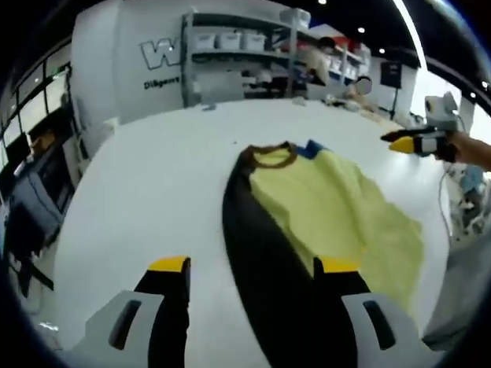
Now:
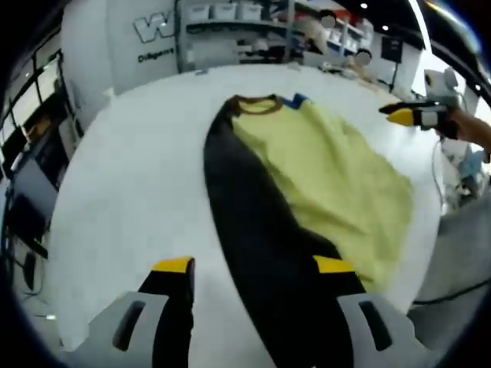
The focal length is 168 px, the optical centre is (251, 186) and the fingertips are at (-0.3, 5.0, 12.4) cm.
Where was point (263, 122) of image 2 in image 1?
[279, 176]
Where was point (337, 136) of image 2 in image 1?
[351, 187]
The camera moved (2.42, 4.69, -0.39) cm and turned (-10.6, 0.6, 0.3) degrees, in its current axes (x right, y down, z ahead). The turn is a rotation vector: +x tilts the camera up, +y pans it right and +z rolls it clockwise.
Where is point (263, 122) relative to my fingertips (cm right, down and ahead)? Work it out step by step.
Match in image 1: (279, 176)
Lens distortion: too large to triangulate
Depth by eye ~ 31.4 cm
Right of the camera ~ 2.4 cm
Down from the camera ~ -12.6 cm
From the fingertips = (right, down, depth) - fingertips = (2.4, -12.6, 31.4) - (-0.3, 5.0, 12.4) = (2.7, -17.6, 19.0) cm
Would closing now pinch that exact spot? no
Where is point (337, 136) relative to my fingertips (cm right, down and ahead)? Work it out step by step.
Match in image 1: (351, 187)
Lens distortion: too large to triangulate
Depth by eye ~ 27.3 cm
Right of the camera ~ 15.8 cm
Down from the camera ~ -9.2 cm
From the fingertips = (right, down, depth) - fingertips = (15.8, -9.2, 27.3) - (-0.3, 5.0, 12.4) = (16.1, -14.2, 14.9) cm
Would closing now pinch that exact spot? no
